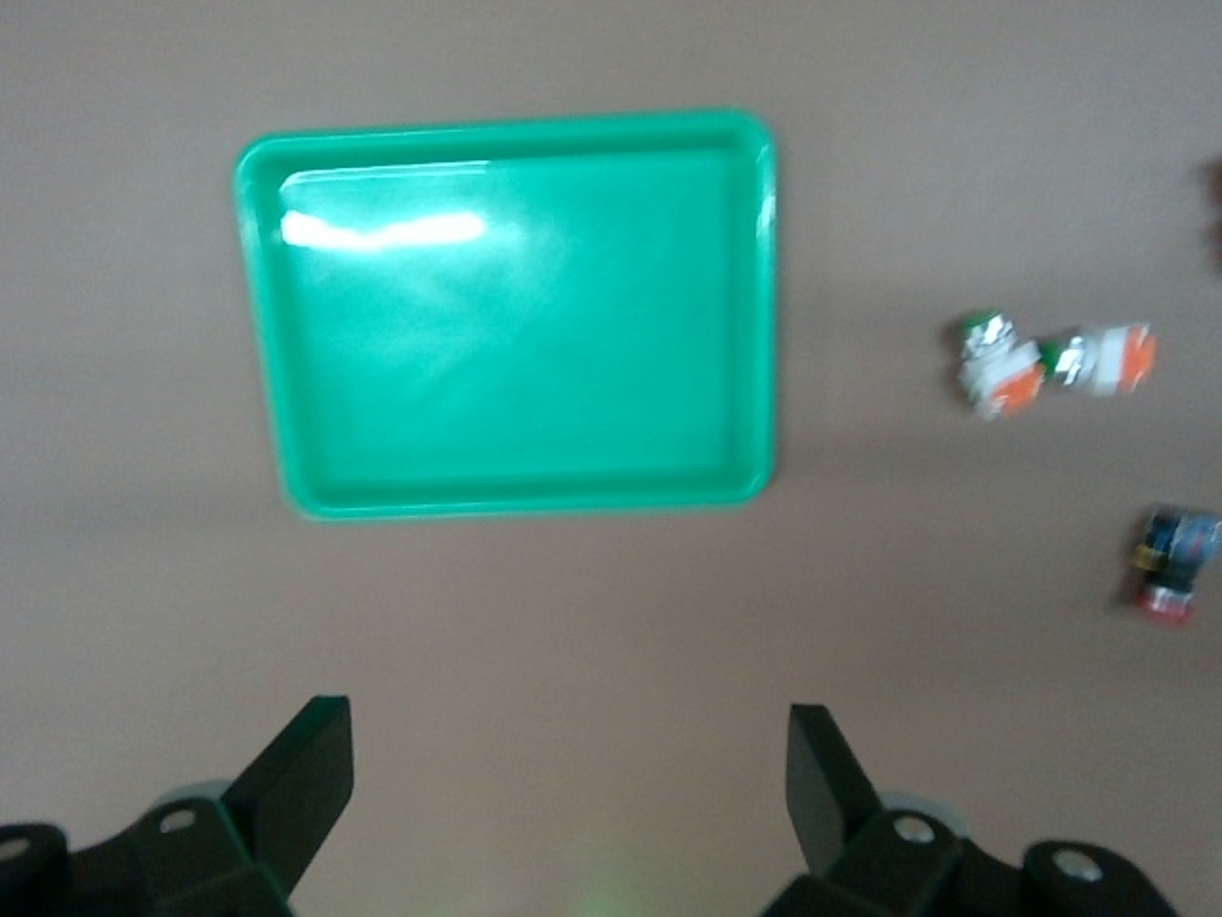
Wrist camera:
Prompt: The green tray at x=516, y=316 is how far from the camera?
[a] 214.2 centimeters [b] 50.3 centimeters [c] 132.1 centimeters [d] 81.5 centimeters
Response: [b] 50.3 centimeters

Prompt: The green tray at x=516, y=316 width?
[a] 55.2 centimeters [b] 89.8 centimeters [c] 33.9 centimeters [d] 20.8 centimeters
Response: [c] 33.9 centimeters

